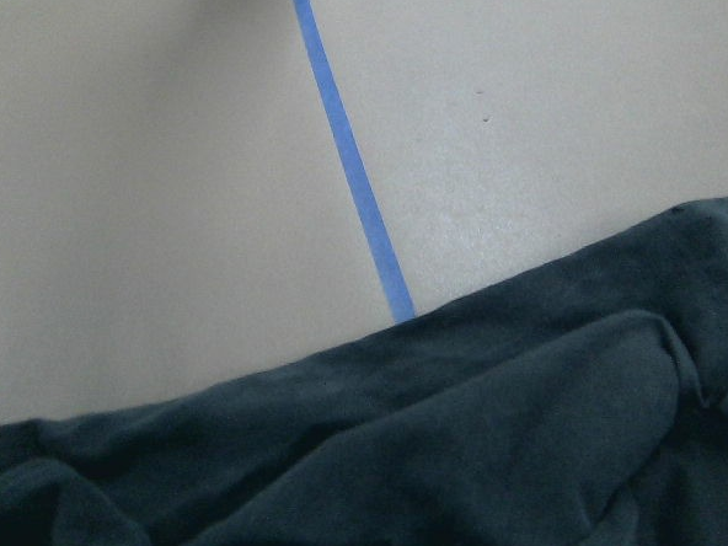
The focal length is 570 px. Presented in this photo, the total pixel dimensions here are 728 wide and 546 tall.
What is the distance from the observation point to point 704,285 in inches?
8.76

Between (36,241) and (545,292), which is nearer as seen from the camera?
(545,292)

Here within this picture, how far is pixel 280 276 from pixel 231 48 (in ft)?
0.55

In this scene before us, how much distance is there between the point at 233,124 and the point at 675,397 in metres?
0.24

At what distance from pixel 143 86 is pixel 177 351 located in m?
0.18

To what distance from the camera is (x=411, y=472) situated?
0.633 feet

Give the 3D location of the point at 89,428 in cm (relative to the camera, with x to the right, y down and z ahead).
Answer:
(-10.3, 5.8, 21.5)

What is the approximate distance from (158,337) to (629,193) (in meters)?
0.22

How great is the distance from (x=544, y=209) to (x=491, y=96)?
0.08 metres

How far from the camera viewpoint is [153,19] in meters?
0.36

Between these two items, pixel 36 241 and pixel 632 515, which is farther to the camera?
pixel 36 241

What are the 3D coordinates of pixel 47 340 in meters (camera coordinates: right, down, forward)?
(-0.137, 0.029, 0.247)

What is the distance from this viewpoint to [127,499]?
0.20m

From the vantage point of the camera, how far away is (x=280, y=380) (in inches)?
8.70

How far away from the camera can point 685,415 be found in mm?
204

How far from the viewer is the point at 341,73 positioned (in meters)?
0.32

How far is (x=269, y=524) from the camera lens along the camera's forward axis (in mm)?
185

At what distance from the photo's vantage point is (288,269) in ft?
0.84

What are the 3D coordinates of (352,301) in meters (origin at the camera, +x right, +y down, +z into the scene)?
(-0.005, 0.013, 0.246)

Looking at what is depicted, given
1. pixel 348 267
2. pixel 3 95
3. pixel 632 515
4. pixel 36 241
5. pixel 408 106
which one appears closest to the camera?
pixel 632 515

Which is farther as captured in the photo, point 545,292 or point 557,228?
point 557,228

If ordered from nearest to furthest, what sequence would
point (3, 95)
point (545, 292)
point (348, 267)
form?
1. point (545, 292)
2. point (348, 267)
3. point (3, 95)
